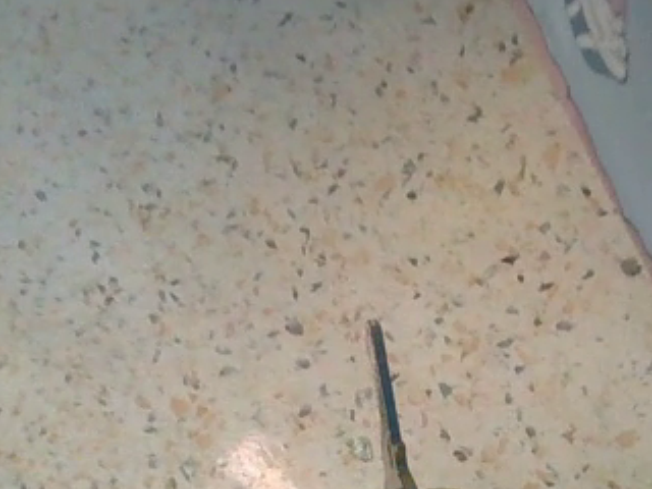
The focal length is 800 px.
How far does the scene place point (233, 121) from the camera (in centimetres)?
19.7

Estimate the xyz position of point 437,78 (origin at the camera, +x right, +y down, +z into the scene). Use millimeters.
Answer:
(24, -36, 172)

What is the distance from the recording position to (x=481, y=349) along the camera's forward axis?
15.1 cm

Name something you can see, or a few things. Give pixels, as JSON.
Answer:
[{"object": "key", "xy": [388, 406]}]

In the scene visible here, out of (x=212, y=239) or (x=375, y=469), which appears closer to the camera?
(x=375, y=469)

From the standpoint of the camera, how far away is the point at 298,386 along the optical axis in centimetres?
16.8

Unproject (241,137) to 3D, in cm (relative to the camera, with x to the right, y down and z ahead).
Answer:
(-2.0, -2.6, 19.4)

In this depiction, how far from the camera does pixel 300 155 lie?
0.603ft

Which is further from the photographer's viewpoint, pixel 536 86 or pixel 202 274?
pixel 202 274

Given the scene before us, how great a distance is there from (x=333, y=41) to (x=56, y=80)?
0.089 meters

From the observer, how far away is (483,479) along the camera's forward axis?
144mm

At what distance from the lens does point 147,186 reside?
0.204 metres

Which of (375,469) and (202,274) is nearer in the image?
(375,469)

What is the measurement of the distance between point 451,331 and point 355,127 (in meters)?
0.052

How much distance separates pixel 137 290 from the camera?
197 millimetres

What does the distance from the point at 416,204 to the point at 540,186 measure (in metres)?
0.026

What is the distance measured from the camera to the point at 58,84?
0.760 feet

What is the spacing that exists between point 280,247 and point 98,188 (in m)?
0.060
